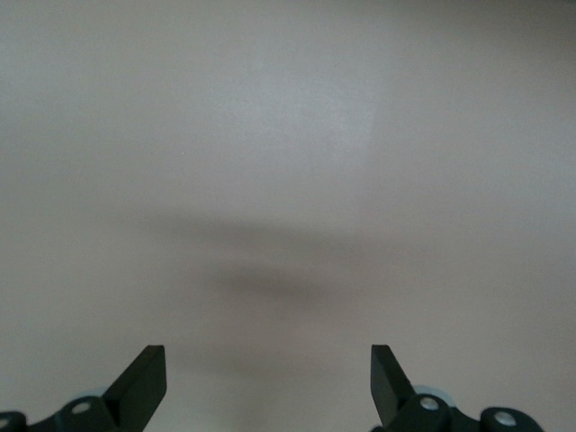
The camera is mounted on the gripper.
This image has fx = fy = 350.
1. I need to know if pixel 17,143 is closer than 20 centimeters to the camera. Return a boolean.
false
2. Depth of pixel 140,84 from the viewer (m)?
It's roughly 0.505 meters from the lens.
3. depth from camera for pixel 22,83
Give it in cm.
About 50.2 centimeters.
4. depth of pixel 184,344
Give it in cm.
Pixel 184,344 sits about 57.0 centimeters away.
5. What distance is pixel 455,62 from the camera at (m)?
Maybe 0.505 meters.
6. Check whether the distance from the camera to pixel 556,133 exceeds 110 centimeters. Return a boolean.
false
